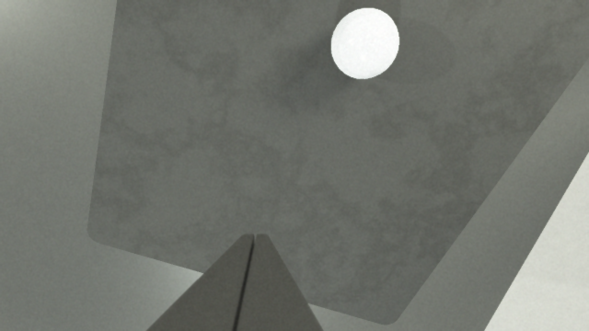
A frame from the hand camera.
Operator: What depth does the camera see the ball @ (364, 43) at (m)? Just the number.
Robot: 0.174
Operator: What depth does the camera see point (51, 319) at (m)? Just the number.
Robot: 0.323
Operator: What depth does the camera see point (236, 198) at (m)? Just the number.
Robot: 0.261
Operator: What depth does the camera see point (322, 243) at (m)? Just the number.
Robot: 0.279
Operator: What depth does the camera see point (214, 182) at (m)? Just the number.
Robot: 0.256
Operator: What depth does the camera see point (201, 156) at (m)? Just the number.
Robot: 0.246
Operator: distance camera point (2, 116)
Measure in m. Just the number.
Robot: 0.235
